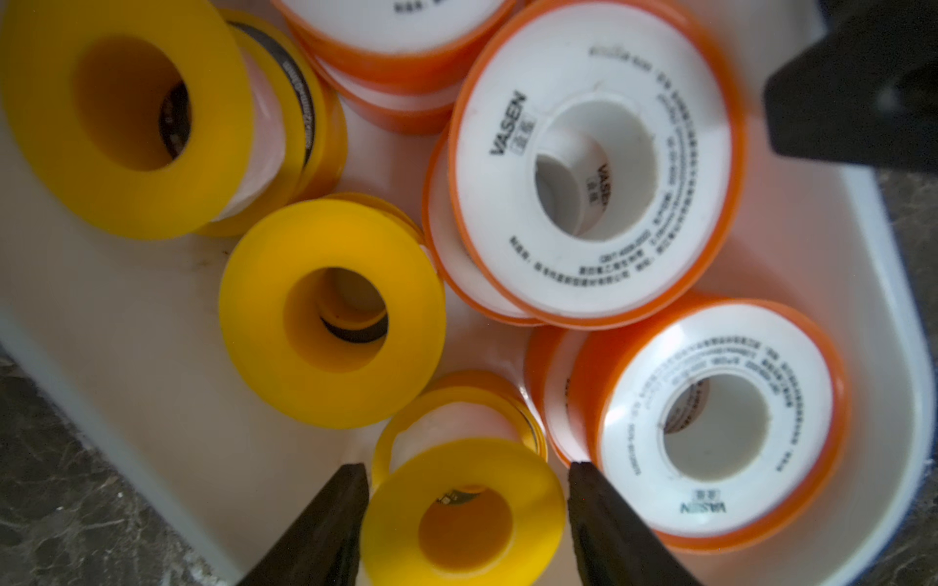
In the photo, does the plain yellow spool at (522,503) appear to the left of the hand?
No.
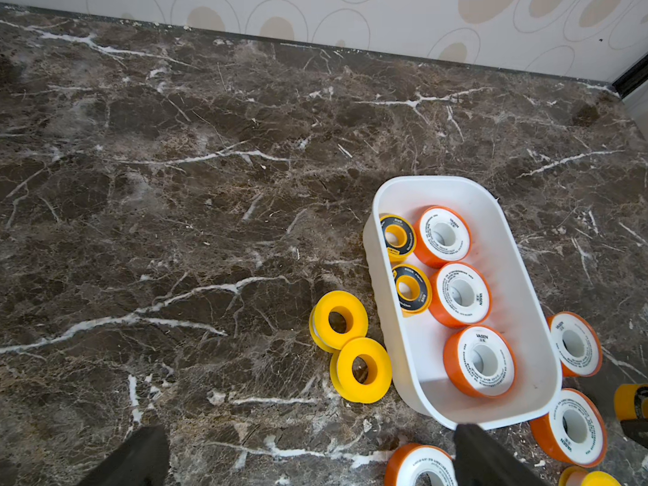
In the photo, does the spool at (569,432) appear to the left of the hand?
No.
